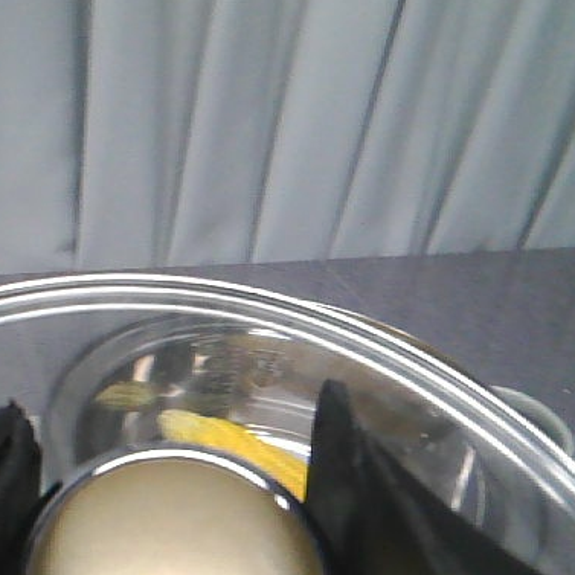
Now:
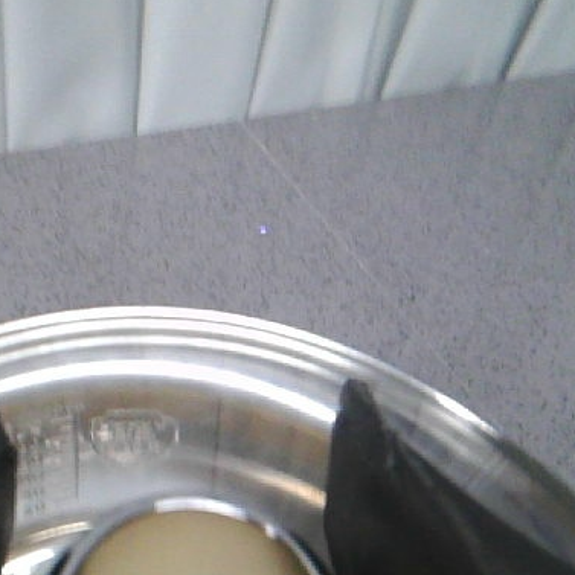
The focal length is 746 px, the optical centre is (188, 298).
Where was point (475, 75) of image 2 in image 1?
[497, 243]
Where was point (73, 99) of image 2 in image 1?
[213, 236]
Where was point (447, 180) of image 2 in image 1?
[471, 307]
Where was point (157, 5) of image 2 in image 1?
[273, 180]
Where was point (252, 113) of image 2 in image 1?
[331, 256]
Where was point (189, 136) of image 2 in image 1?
[287, 267]
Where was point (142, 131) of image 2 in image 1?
[255, 262]
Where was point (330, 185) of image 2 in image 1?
[385, 302]
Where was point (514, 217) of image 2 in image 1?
[519, 332]
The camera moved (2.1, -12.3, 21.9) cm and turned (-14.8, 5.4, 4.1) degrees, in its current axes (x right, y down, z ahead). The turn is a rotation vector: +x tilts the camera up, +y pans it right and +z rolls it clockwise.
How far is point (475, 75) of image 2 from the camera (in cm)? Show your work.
Same point in image 1: (497, 243)
Lens distortion: small
Corrected for the turn = (497, 243) rotated by (14.8, -5.4, -4.1) degrees = (421, 26)
Parallax in x = 421 - 475 = -54 px
Pixels from centre = 421 - 188 = 233 px
Depth = (focal length × move right - pixels from centre × move ahead) / parallax = (746 × 2.1 - 233 × 21.9) / (-54) = (1566.6 - 5102.7) / (-54) = -3536.1 / (-54) = 65.5 cm
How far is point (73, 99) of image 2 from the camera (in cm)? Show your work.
Same point in image 1: (213, 236)
Lens distortion: small
Corrected for the turn = (213, 236) rotated by (14.8, -5.4, -4.1) degrees = (130, 34)
Parallax in y = 34 - 99 = -65 px
Pixels from centre = 34 - 298 = -264 px
Depth = (focal length × move down - pixels from centre × move ahead) / parallax = (746 × (-12.3) - (-264) × 21.9) / (-65) = (-9175.8 - (-5781.6)) / (-65) = -3394.2 / (-65) = 52.2 cm
